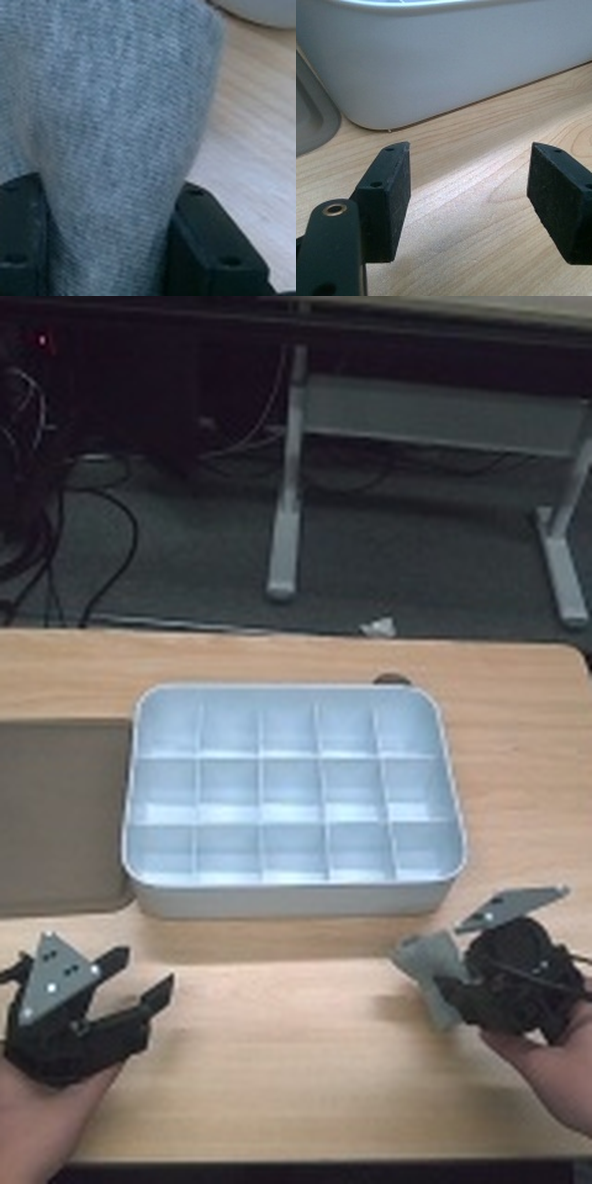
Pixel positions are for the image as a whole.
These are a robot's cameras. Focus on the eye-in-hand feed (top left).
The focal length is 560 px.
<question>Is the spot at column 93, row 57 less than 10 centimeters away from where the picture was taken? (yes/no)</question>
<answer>Yes</answer>
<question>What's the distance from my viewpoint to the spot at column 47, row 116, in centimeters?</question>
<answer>The camera is 8.2 centimeters from the spot at column 47, row 116.</answer>
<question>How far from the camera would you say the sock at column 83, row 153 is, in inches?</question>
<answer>The depth is 3.2 inches.</answer>
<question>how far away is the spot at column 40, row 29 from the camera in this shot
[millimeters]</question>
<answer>80 millimeters from the camera.</answer>
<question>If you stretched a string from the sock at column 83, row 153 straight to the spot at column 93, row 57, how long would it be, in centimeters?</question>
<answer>Around 1.4 centimeters.</answer>
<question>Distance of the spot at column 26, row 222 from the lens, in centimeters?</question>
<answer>8.1 centimeters.</answer>
